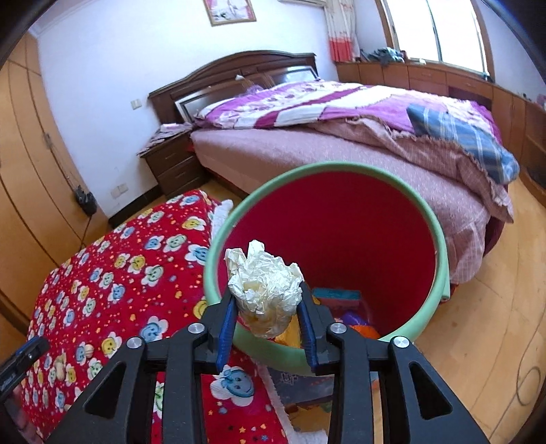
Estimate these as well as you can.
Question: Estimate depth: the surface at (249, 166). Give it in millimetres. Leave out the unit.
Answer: 939

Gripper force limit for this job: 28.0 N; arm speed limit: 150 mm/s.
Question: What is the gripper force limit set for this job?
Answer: 28.0 N

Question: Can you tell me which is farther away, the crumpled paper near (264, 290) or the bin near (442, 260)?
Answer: bin

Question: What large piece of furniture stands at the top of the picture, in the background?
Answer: It is a bed with a dark wooden headboard.

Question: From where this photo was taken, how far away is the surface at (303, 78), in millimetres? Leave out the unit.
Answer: 2060

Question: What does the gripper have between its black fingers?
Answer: It is holding a crumpled piece of white paper.

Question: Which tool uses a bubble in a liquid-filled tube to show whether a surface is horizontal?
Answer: A spirit level

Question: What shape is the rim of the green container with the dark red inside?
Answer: Round

